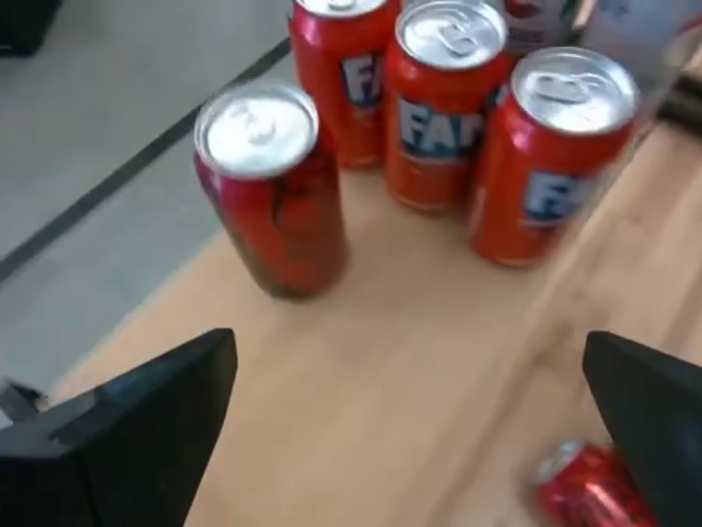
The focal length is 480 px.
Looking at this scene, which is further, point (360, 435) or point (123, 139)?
point (123, 139)

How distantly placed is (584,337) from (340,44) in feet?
1.106

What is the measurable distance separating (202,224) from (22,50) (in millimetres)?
1159

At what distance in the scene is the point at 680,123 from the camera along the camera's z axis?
1.742 ft

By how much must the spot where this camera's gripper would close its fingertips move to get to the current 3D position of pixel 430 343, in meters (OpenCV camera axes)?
(0.034, 0.028, 0.175)

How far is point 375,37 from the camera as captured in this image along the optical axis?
247mm

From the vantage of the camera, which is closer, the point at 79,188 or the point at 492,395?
the point at 492,395

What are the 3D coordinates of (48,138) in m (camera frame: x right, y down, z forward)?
(-1.071, -0.444, 1.711)

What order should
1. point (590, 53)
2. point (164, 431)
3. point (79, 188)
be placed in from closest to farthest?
point (164, 431)
point (590, 53)
point (79, 188)

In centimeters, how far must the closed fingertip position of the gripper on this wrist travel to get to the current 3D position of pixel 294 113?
13.8

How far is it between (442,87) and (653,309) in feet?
1.129

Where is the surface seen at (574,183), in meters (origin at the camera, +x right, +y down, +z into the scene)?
(0.105, -0.037, 0.218)

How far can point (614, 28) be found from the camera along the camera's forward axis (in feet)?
0.749

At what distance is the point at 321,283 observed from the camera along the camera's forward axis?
0.287m

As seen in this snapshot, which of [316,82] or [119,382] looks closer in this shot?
[119,382]

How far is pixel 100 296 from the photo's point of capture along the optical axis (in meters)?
1.403

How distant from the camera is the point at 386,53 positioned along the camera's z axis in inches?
9.70

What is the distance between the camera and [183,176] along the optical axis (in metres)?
1.589

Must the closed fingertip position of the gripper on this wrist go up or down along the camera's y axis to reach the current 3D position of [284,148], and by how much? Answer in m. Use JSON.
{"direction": "up", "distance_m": 0.068}

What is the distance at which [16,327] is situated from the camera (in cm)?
137.9

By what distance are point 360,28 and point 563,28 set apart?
116mm

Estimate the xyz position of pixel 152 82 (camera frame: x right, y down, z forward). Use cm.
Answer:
(-74.5, -68.0, 180.8)

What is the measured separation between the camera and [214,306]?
11.93 inches

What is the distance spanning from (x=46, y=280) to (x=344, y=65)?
59.05 inches

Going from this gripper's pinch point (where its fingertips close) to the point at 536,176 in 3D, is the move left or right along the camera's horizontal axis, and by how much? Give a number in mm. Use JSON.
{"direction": "right", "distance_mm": 73}

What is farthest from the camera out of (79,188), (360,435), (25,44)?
(25,44)

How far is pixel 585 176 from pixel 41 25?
2.384 meters
